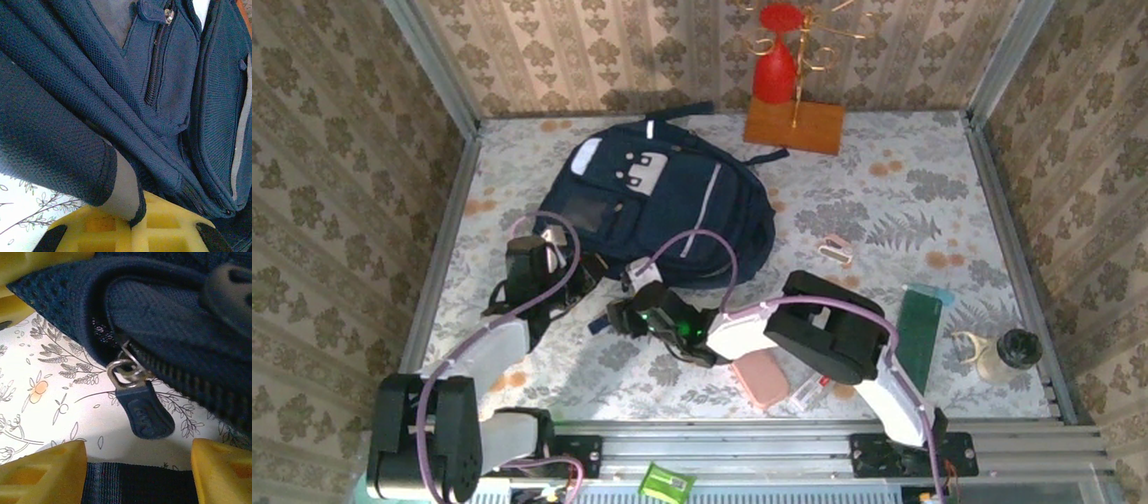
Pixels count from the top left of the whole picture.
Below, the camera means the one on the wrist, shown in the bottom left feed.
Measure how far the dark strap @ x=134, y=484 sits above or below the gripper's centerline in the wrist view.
down 0.022 meters
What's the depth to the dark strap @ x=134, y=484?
0.103 meters
